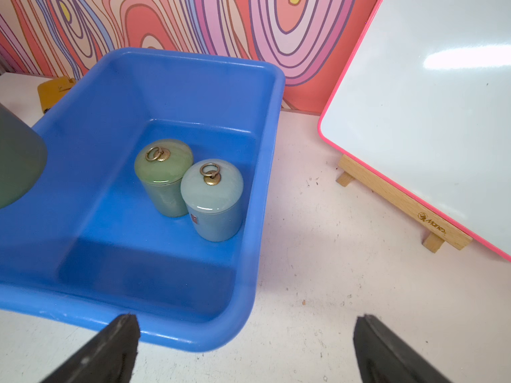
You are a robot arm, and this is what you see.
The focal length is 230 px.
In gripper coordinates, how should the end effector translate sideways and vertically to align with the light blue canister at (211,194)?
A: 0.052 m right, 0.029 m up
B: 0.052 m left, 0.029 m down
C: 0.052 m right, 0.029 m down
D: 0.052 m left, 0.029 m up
B
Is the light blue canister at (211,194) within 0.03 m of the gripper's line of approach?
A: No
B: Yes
A
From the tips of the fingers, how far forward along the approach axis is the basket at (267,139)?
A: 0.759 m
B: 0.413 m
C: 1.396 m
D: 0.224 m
D
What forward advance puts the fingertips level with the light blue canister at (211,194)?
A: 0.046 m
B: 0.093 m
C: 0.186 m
C
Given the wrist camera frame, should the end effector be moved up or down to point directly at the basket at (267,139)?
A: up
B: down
A
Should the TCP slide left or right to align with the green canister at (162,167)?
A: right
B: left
B
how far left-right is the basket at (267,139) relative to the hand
0.017 m right
